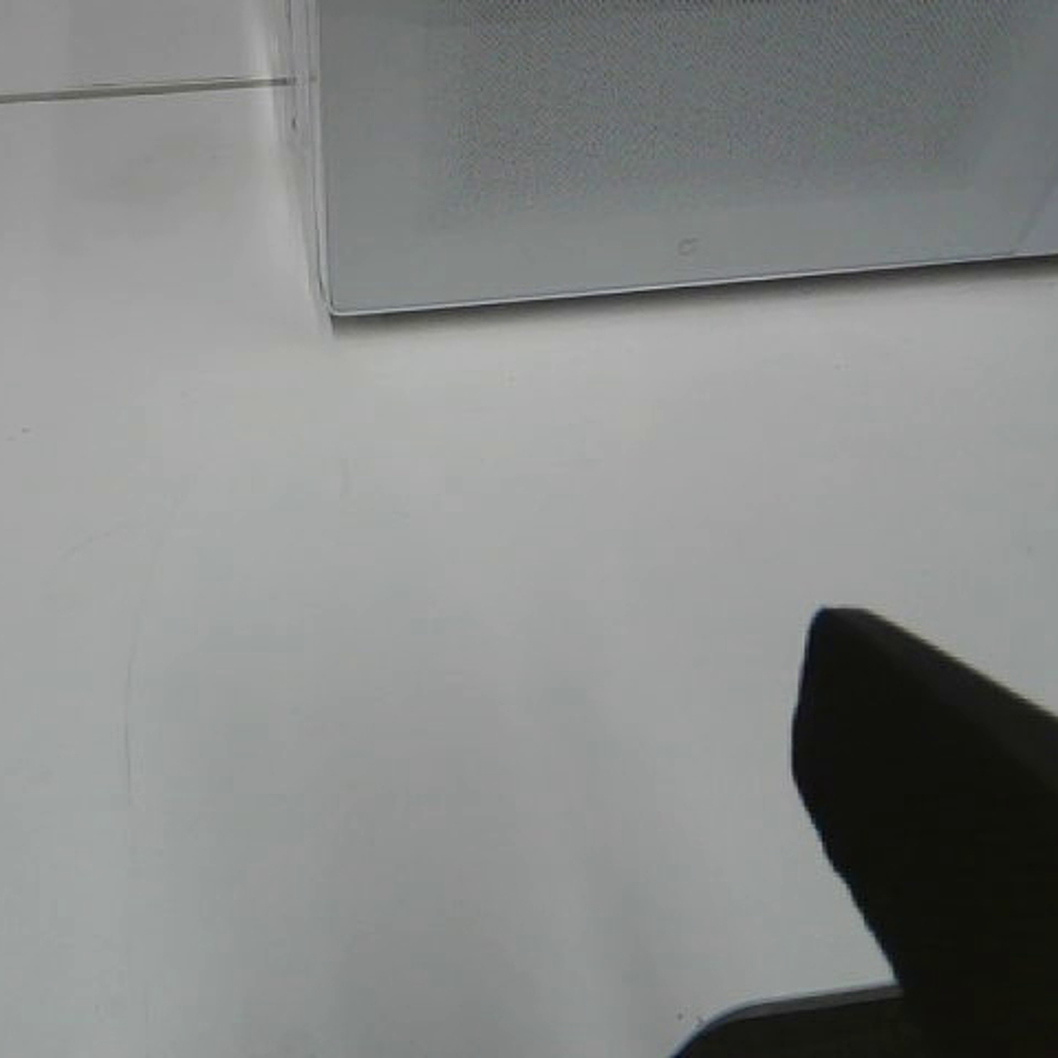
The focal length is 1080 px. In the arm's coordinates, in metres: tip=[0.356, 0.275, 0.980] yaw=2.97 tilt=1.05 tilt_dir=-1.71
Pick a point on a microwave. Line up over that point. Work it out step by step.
Microwave: pixel (686, 155)
Where the gripper would land: below the image
Offset right in the image ≈ 0.138 m
Offset up in the image ≈ 0.373 m
Image right, in the arm's axes = (cos(yaw), sin(yaw)) = (cos(2.97), sin(2.97)) = (-0.985, 0.171)
Image up, in the arm's axes = (-sin(yaw), cos(yaw)) = (-0.171, -0.985)
Move = offset right × image right + offset up × image up = 0.138 × (-0.985, 0.171) + 0.373 × (-0.171, -0.985) = (-0.200, -0.344) m
Goal = tip + move = (0.356, 0.275) + (-0.200, -0.344) = (0.156, -0.069) m
Length of the move = √((-0.200)² + (-0.344)²) = 0.398 m
Lined up already (within 0.02 m)? 0.398 ≥ 0.02, so no
